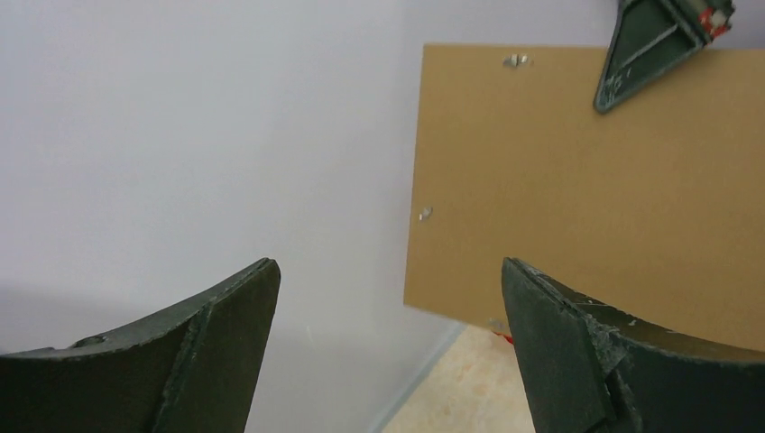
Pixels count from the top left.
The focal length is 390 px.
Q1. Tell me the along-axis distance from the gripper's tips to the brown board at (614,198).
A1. 15.8 cm

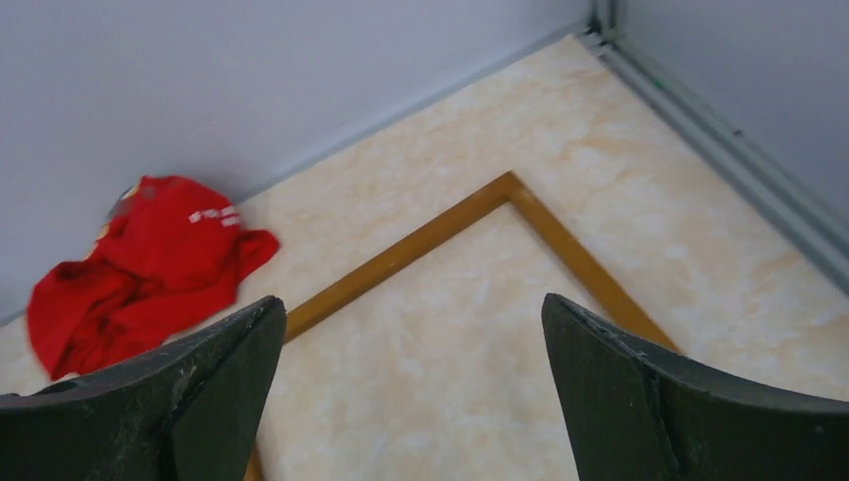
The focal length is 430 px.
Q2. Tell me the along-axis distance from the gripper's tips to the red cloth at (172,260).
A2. 18.9 cm

